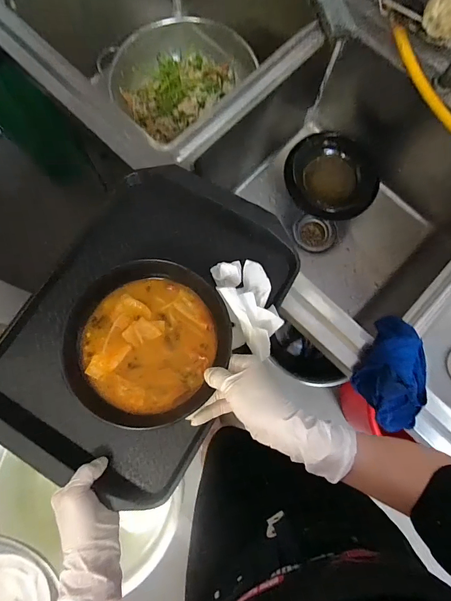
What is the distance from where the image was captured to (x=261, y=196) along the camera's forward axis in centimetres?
91.2

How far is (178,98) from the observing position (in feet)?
3.018

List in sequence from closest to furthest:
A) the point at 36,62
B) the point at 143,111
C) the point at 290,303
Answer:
the point at 290,303 < the point at 36,62 < the point at 143,111

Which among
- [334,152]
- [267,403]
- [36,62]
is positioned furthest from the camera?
[334,152]

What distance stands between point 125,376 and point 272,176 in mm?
693

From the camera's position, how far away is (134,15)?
0.930 m

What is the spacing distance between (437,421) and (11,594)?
913mm

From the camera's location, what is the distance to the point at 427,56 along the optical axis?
639 millimetres

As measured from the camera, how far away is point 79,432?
43.6 cm

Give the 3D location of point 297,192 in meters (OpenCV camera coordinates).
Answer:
(0.174, -0.260, 0.832)

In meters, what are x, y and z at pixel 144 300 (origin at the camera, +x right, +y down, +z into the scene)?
(-0.100, 0.000, 0.425)

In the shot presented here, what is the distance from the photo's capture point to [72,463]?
41.6 cm

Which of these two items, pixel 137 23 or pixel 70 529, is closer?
pixel 70 529

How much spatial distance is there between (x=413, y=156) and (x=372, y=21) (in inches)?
13.10

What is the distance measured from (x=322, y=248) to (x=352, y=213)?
0.355ft

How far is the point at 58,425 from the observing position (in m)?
0.433

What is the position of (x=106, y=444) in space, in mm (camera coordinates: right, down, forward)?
(-151, 183, 438)

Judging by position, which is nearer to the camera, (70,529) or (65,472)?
(70,529)

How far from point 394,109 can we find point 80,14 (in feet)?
2.677

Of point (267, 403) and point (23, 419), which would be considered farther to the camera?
point (23, 419)

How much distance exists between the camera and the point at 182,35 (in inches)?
35.89

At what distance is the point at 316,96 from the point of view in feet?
2.785

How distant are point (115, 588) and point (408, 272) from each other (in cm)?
79.0
